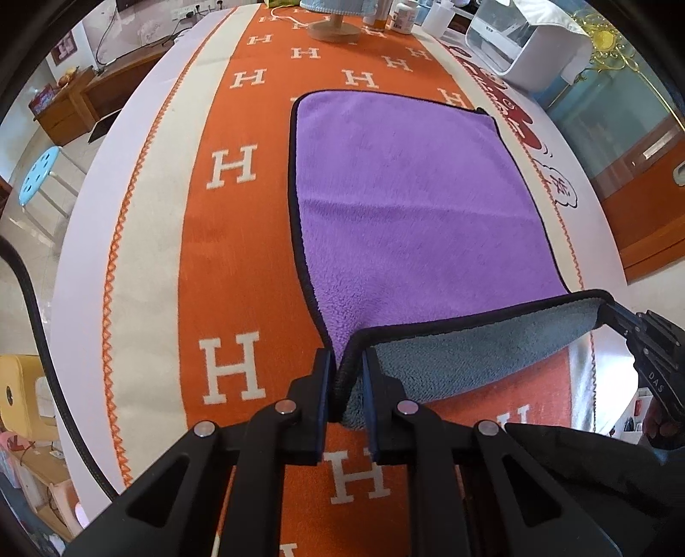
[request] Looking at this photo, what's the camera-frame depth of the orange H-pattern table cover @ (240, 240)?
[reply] About 7.4 inches.
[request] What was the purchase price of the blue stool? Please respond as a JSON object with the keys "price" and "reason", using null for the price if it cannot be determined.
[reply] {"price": null, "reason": "The price cannot be determined from the photo."}
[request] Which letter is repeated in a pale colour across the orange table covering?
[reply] The letter H
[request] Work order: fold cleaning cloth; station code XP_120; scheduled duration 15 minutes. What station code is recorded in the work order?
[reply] The station code recorded in the work order is XP_120.
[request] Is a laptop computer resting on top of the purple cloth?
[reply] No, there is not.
